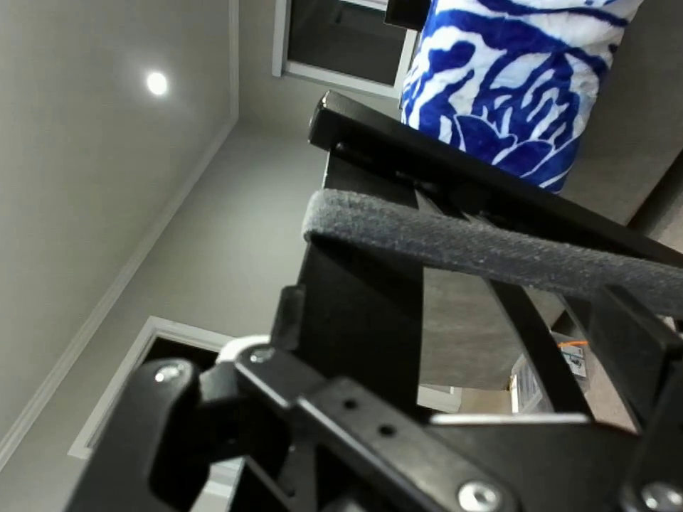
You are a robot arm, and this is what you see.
Depth order question: does the spot at pixel (166, 170) come after the spot at pixel (478, 72) going away from the camera? Yes or no? Answer: Yes.
How far away from the viewer does the spot at pixel (92, 304) sit? Use a full sentence. Answer: Seen from the camera, the spot at pixel (92, 304) lies at a depth of 3.4 meters.
Please compute the straight-line distance between the spot at pixel (1, 237) and the spot at pixel (65, 179). Use a full sentence. Answer: The real-world distance between the spot at pixel (1, 237) and the spot at pixel (65, 179) is approximately 0.5 meters.
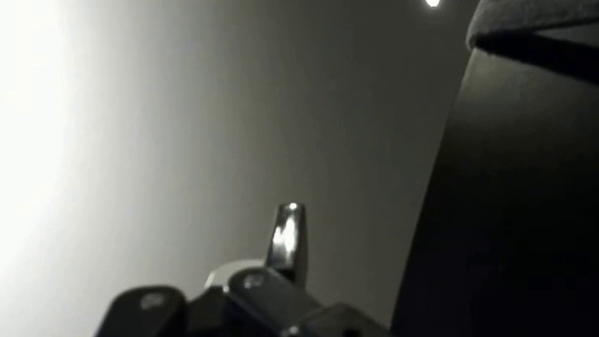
How far away from the viewer does the spot at pixel (323, 275) sit? Use a full sentence. Answer: Seen from the camera, the spot at pixel (323, 275) lies at a depth of 2.8 meters.
Please compute the straight-line distance between the spot at pixel (193, 283) and the spot at pixel (61, 198). Use a full sentence. Answer: The real-world distance between the spot at pixel (193, 283) and the spot at pixel (61, 198) is approximately 0.6 meters.
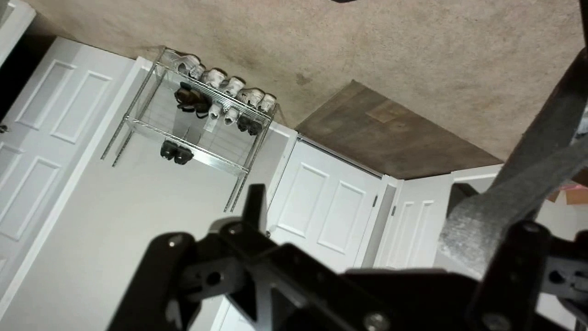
How far away from the viewer does the spot at pixel (231, 229) sit? Use a full sentence. Answer: Seen from the camera, the spot at pixel (231, 229) lies at a depth of 0.1 meters.
Please compute the straight-line distance between the spot at pixel (127, 165) and the spot at pixel (13, 295). Use a full sentence. Answer: The real-world distance between the spot at pixel (127, 165) and the spot at pixel (13, 295) is approximately 1.1 meters.
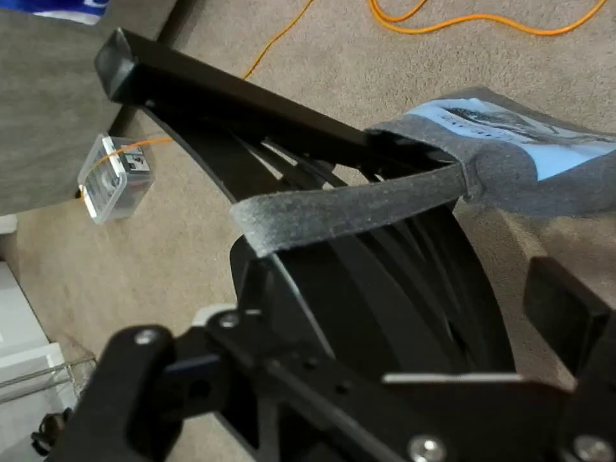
How far away from the viewer does the spot at pixel (37, 347) sit? Use a full sentence. Answer: Seen from the camera, the spot at pixel (37, 347) lies at a depth of 2.7 meters.
Please compute the straight-line distance between the spot at pixel (85, 312) and the spot at pixel (0, 250). Use a full sentence. Answer: The real-world distance between the spot at pixel (85, 312) and the spot at pixel (0, 250) is approximately 1.3 meters.
